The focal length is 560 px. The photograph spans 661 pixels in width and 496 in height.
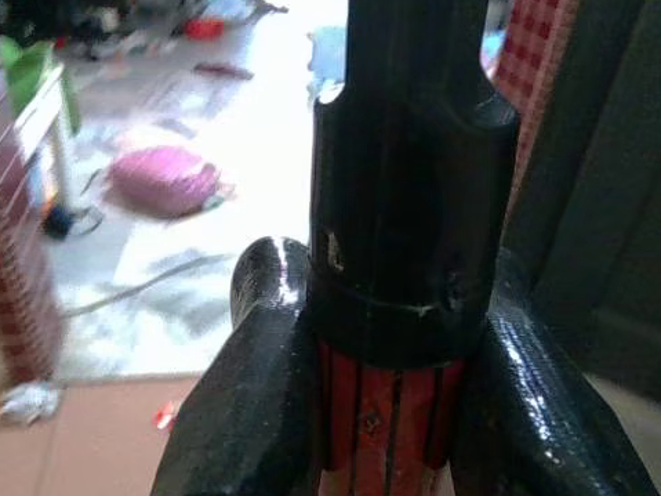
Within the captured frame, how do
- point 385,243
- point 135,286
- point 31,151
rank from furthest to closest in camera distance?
point 135,286
point 31,151
point 385,243

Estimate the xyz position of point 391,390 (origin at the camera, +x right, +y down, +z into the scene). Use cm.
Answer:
(0.7, 1.8, 6.9)

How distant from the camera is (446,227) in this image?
2.34 inches

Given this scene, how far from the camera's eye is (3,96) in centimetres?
88.9

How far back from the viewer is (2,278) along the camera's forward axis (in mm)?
919

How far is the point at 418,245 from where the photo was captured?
2.37 inches

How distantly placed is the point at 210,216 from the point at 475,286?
1586mm

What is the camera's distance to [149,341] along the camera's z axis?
1.19m

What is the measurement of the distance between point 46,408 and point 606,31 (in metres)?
1.15

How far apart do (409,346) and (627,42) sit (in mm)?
1021

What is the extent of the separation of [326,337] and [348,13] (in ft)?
0.12

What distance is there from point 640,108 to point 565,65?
0.482ft

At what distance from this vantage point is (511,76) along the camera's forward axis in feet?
3.42

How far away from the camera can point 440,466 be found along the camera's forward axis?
81 millimetres

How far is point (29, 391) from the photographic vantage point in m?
1.02

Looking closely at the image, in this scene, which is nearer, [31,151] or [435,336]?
[435,336]

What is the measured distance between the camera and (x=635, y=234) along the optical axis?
1.02 metres

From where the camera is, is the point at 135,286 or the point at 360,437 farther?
the point at 135,286

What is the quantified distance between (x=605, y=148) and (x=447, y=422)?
3.384 ft

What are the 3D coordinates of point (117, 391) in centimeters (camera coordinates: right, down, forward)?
(-40.6, 27.5, 107.4)

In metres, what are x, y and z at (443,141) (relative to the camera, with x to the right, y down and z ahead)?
(0.011, -0.011, 0.057)

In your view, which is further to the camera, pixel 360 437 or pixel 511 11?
pixel 511 11

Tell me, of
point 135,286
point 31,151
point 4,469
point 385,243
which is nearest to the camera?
point 385,243
